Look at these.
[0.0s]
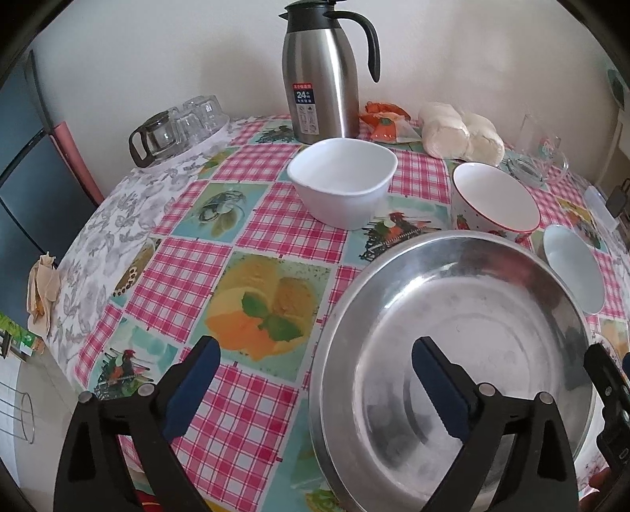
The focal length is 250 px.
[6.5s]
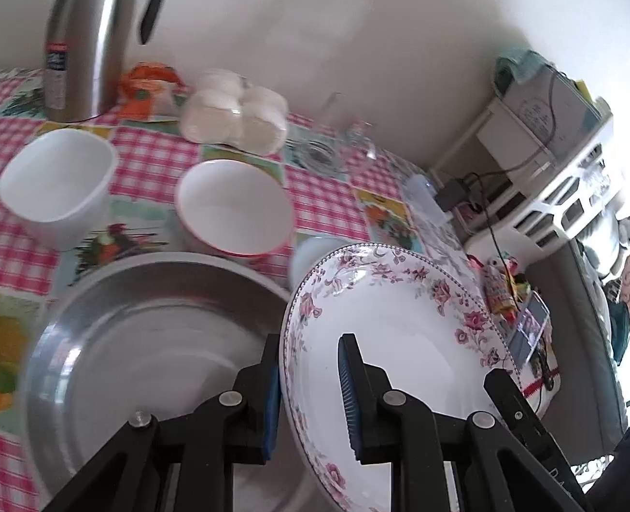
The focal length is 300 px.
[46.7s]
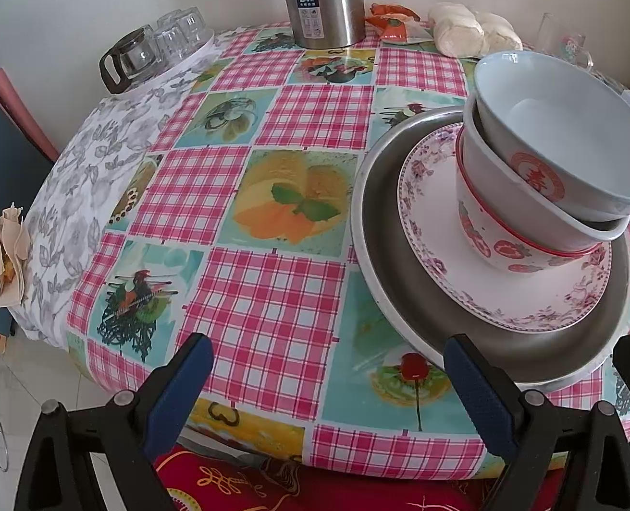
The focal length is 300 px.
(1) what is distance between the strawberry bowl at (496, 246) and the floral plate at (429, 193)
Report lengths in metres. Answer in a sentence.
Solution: A straight line from the strawberry bowl at (496, 246) to the floral plate at (429, 193) would be 0.080 m long.
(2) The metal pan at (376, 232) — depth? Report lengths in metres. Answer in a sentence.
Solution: Along the camera's viewing axis, the metal pan at (376, 232) is 0.181 m out.
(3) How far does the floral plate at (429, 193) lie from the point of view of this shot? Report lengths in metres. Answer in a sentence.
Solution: Measured from the camera, the floral plate at (429, 193) is 0.208 m away.
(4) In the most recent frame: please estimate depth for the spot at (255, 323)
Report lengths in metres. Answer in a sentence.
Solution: Along the camera's viewing axis, the spot at (255, 323) is 0.219 m out.
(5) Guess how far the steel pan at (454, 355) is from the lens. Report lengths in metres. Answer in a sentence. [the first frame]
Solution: From the lens, the steel pan at (454, 355) is about 0.146 m away.
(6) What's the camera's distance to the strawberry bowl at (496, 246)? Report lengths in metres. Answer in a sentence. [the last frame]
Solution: Relative to the camera, the strawberry bowl at (496, 246) sits at a depth of 0.142 m.
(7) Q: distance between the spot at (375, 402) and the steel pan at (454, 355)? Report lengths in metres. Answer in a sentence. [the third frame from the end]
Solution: The distance of the spot at (375, 402) from the steel pan at (454, 355) is about 0.069 m.
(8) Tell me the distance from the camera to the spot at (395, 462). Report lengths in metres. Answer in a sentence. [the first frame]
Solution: The range from the camera to the spot at (395, 462) is 0.100 m.
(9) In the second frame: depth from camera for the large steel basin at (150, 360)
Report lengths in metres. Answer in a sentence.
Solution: The large steel basin at (150, 360) appears at a camera distance of 0.175 m.
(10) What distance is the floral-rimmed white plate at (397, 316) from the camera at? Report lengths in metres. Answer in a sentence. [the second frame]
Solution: The image puts the floral-rimmed white plate at (397, 316) at a depth of 0.190 m.
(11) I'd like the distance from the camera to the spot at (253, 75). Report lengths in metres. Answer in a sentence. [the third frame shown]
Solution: Relative to the camera, the spot at (253, 75) sits at a depth of 0.380 m.
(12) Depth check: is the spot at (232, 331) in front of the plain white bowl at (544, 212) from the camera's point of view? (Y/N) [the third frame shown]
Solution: N
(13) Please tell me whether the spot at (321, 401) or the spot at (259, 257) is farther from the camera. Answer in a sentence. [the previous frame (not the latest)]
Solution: Looking at the spot at (321, 401) and the spot at (259, 257), the one further back is the spot at (259, 257).
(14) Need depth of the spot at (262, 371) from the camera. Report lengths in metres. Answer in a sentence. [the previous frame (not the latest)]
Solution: In camera coordinates, the spot at (262, 371) has a depth of 0.089 m.
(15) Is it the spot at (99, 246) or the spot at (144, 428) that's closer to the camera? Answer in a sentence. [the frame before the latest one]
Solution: Of the spot at (99, 246) and the spot at (144, 428), the one in front from the camera's view is the spot at (144, 428).
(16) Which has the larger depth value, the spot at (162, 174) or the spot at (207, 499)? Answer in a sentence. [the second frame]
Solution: In terms of distance to the camera, between the spot at (162, 174) and the spot at (207, 499) the larger belongs to the spot at (162, 174).
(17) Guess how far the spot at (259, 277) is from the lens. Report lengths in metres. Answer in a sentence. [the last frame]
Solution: The spot at (259, 277) has a depth from the camera of 0.238 m.
